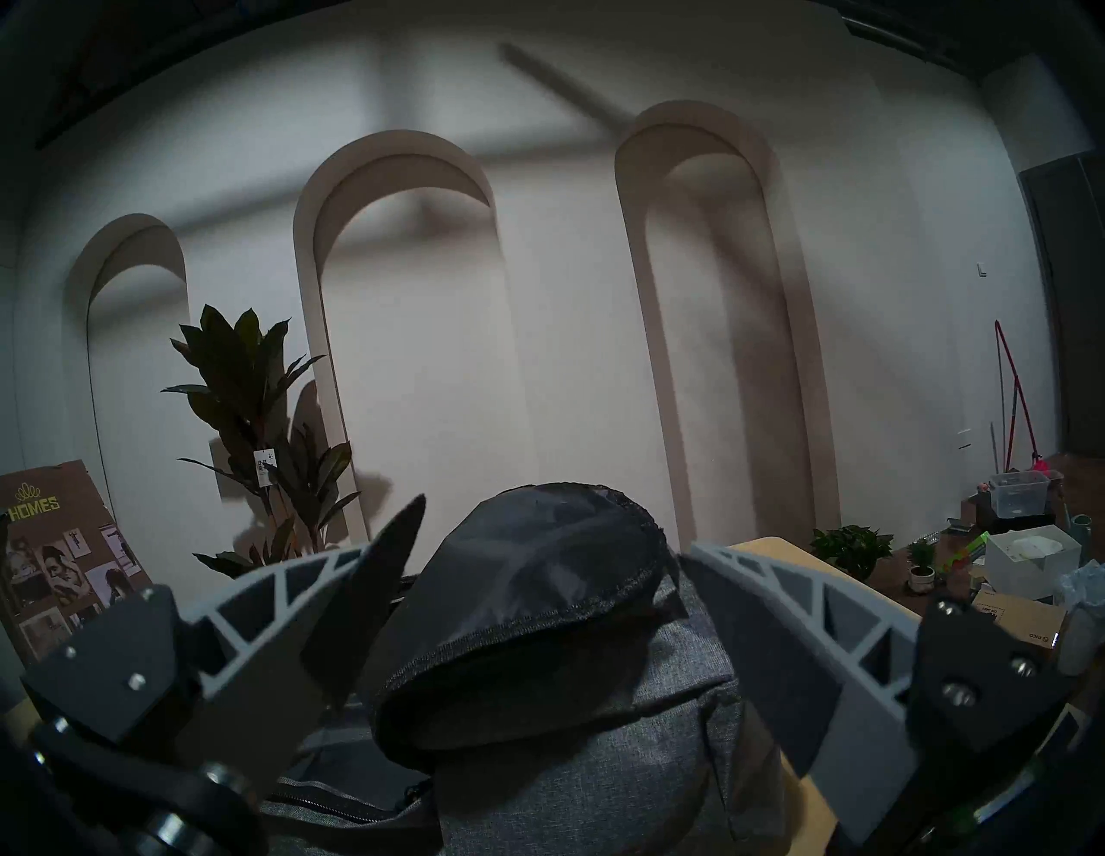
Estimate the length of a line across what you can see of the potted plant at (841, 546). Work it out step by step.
Physical size: about 26.8 cm
Edges: (813, 538), (878, 558)
Size in the image = sqrt((878 - 813)^2 + (558 - 538)^2) = 68 px
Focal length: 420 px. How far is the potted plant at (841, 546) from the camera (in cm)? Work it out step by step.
Distance from the camera = focal length * physical size / size in the image = 420 * 26.8 / 68 = 165.5 cm
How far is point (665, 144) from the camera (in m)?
1.80
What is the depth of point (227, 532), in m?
1.69
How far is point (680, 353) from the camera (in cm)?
185.3
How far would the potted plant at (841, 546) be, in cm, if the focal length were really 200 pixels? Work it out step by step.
Distance from the camera = focal length * physical size / size in the image = 200 * 26.8 / 68 = 78.8 cm
